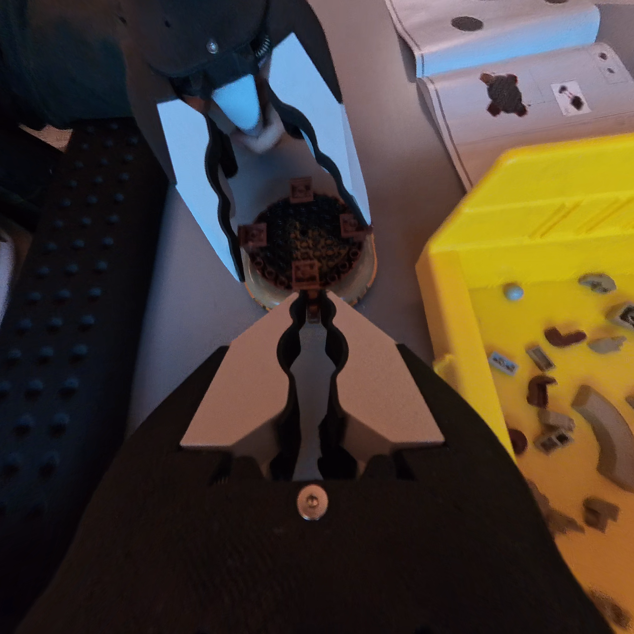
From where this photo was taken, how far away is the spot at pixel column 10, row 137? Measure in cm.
Approximately 25 centimetres
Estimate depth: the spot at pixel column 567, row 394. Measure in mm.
Approximately 161 millimetres
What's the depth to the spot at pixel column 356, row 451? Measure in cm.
Approximately 7 centimetres
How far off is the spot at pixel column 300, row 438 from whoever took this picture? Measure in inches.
Approximately 7 inches
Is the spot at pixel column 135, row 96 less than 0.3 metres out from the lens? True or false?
True
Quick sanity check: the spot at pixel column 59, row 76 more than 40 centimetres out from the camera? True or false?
False
